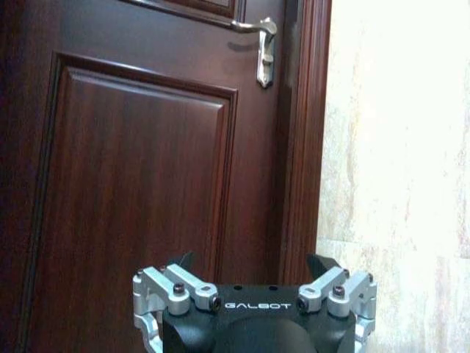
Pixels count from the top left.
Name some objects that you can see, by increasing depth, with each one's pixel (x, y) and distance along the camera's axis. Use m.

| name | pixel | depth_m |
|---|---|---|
| dark brown wooden door | [146, 129] | 0.575 |
| silver metal door handle | [266, 28] | 0.600 |

